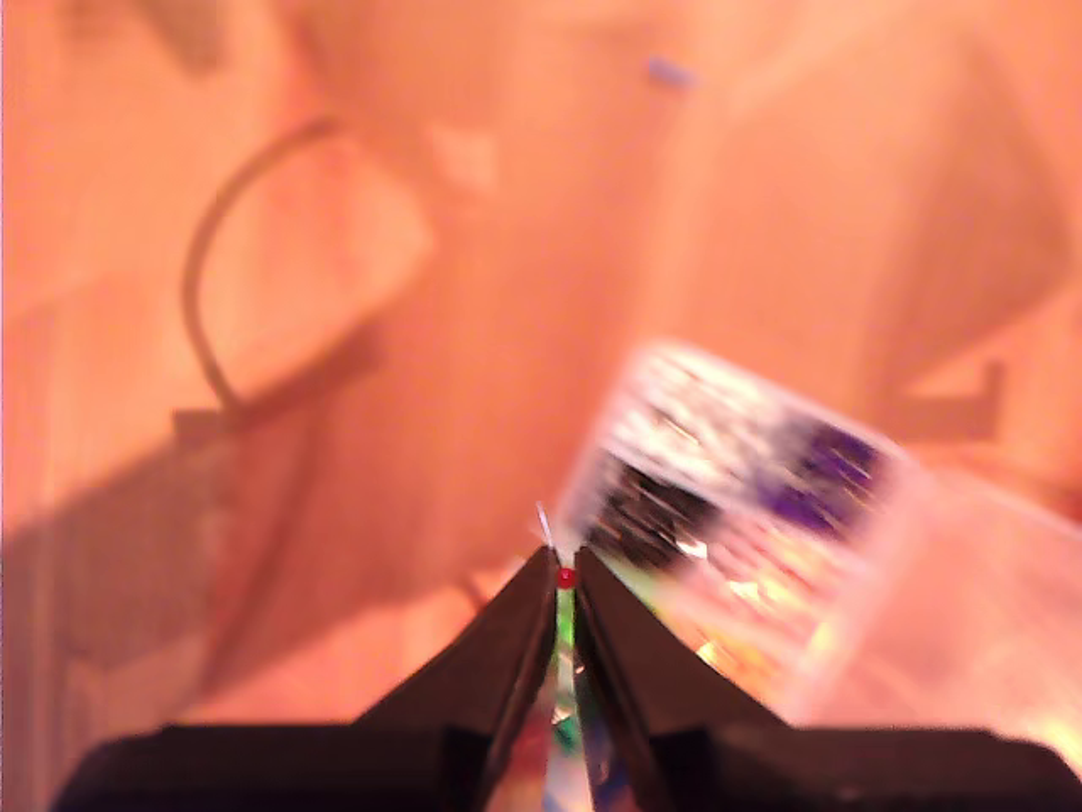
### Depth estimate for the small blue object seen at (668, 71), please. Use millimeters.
roughly 162 millimeters

